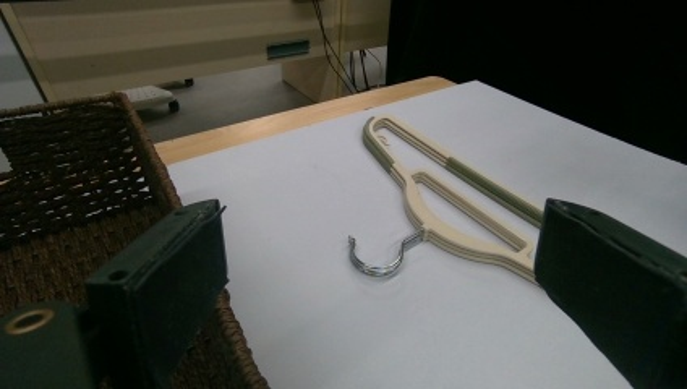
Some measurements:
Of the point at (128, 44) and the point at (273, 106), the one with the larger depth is the point at (273, 106).
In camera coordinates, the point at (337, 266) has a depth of 0.316 meters.
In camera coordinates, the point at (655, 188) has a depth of 0.437 meters.
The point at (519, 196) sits 0.399 meters from the camera.
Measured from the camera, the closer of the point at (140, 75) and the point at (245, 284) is the point at (245, 284).
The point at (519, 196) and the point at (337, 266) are 0.230 meters apart.
